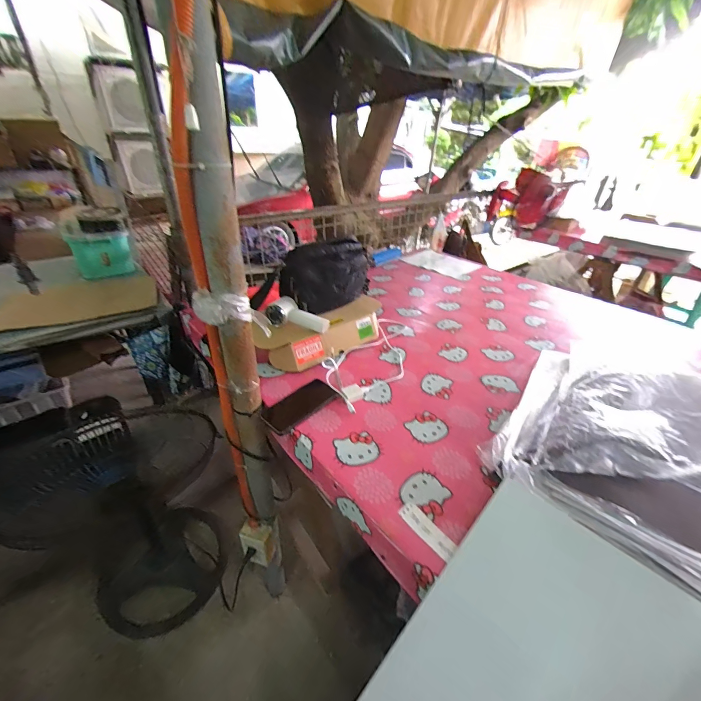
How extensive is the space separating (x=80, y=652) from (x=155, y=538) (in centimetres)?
32.1

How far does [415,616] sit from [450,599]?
0.162 feet

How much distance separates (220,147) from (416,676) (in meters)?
0.706

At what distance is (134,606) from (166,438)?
0.661 m

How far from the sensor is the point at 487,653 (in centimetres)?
39.3

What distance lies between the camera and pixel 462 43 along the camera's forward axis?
1679mm

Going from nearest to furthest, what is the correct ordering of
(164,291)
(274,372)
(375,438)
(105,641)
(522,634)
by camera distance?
(522,634)
(375,438)
(274,372)
(105,641)
(164,291)

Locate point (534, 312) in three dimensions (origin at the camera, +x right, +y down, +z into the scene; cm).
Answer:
(61.7, -12.8, 112.8)

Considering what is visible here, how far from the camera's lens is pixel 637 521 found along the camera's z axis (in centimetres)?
47.2

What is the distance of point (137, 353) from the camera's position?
1.119 meters

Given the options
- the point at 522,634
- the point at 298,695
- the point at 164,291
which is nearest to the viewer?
the point at 522,634

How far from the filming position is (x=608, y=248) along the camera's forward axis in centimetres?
185.1

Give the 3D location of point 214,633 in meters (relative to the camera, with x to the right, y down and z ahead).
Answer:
(-0.427, 0.891, 1.055)

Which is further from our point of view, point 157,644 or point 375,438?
point 157,644

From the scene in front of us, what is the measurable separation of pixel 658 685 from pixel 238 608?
1.135 metres

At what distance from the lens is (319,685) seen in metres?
0.924

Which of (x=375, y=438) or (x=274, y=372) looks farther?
(x=274, y=372)

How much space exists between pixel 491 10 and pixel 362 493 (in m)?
2.304

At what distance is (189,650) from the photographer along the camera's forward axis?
1.028m

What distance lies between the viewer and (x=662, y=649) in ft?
1.156

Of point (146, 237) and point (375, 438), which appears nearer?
point (375, 438)

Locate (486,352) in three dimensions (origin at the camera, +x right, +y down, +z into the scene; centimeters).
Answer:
(37.0, 0.6, 91.2)

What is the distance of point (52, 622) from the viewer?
1.019m
